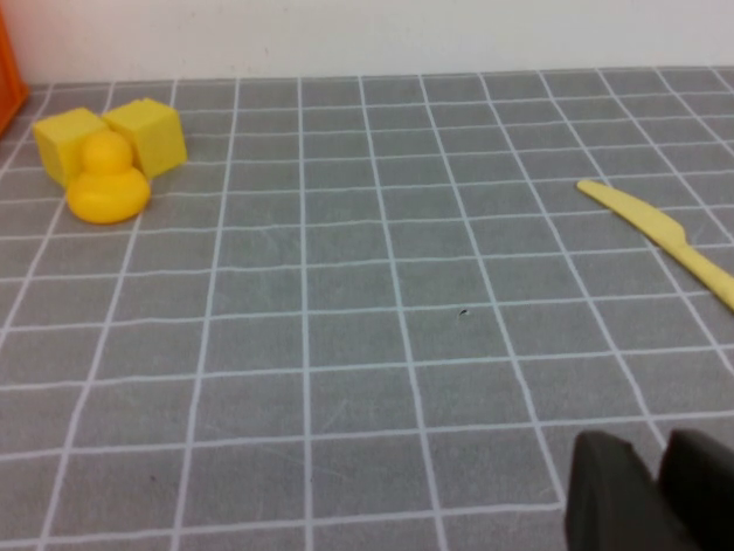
1. Tell me if the yellow knife seen at x=663, y=234 is farther away than the spot at pixel x=123, y=41.
no
2. What depth does the camera see the spot at pixel x=545, y=493 at? No need to be exact.
12 inches
3. How far away from the viewer does the spot at pixel x=428, y=28 sit? No need to be exact.
23 inches
4. Say whether the spot at pixel x=441, y=33 is located less than 11 inches from the camera that shot this.
no
5. Report the depth value at the spot at pixel x=202, y=420. No need to be exact.
12 inches
